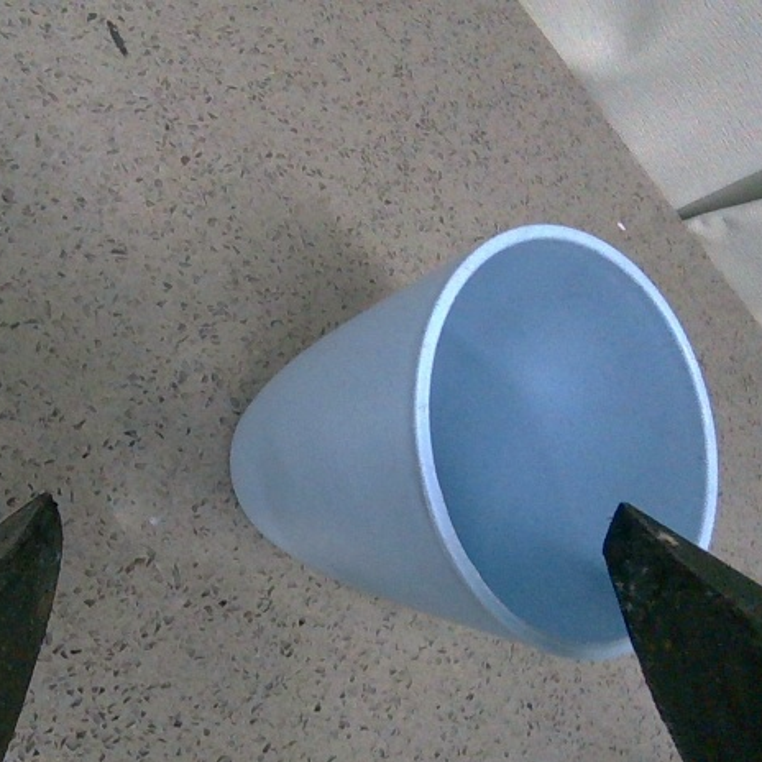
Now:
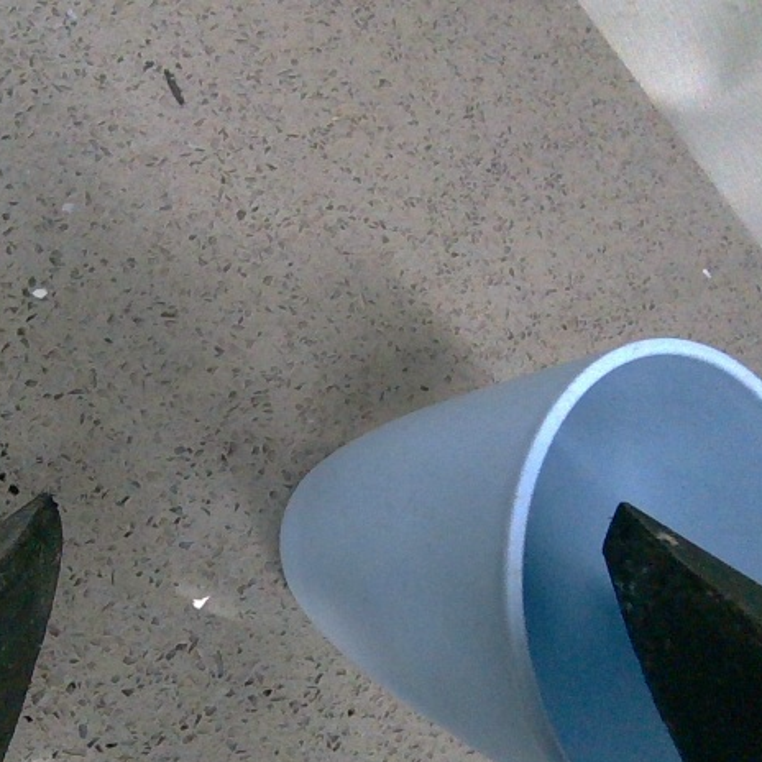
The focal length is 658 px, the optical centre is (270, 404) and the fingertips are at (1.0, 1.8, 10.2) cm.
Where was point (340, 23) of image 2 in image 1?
out of view
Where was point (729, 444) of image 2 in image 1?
[618, 331]
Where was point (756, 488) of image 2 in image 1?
[642, 371]
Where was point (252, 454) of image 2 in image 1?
[201, 382]
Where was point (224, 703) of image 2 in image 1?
[182, 613]
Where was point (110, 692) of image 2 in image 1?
[73, 602]
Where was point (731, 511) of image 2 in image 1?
[624, 396]
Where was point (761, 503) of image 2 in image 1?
[646, 384]
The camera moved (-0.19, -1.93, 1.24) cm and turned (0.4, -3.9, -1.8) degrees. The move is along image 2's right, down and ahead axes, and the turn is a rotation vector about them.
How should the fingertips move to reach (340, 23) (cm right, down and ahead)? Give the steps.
In image 1: out of view, so can't triangulate
Estimated depth: about 22.1 cm
Right of the camera = (x - centre x) * depth / focal length = (340 - 270) * 22.1 / 658 = 2.4 cm
Down from the camera = (y - centre y) * depth / focal length = (23 - 404) * 22.1 / 658 = -12.8 cm
From the fingertips = (right, down, depth) - fingertips = (2.4, -12.8, 22.1) - (1.0, 1.8, 10.2) = (1.4, -14.6, 11.9) cm
Between the fingers? no
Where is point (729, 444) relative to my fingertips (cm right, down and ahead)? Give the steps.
In image 1: (618, 331)
Lens distortion: small
Corrected for the turn = (618, 331) rotated by (-0.4, 3.9, 1.8) degrees = (679, 345)
Disparity in y = 345 - 444 = -99 px
Pixels from centre = 345 - 404 = -59 px
Depth = (focal length * move down - pixels from centre * move ahead) / disparity = (658 * (-1.93) - (-59) * 1.24) / (-99) = (-1269.94 - (-73.16)) / (-99) = -1196.78 / (-99) = 12.1 cm
Right of the camera: about 8.6 cm
Down from the camera: about 0.7 cm
From the fingertips = (right, down, depth) - fingertips = (8.6, 0.7, 12.1) - (1.0, 1.8, 10.2) = (7.6, -1.1, 1.9) cm
Between the fingers? no
